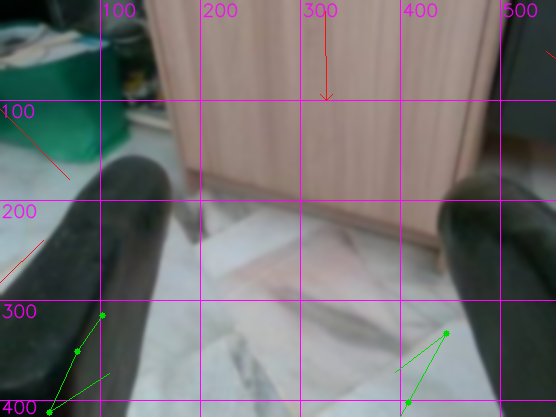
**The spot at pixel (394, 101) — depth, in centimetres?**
80.3 centimeters

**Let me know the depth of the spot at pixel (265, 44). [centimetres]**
84.2 centimeters

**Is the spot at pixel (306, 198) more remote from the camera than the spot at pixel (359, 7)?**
Yes

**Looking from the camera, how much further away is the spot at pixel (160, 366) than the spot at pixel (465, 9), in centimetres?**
20.2 centimeters

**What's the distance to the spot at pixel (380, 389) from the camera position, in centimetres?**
82.8 centimeters

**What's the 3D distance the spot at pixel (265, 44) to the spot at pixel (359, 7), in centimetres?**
17.7 centimeters

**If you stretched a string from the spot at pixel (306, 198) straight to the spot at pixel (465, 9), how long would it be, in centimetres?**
46.7 centimeters

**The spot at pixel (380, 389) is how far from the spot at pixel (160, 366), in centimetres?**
35.6 centimeters

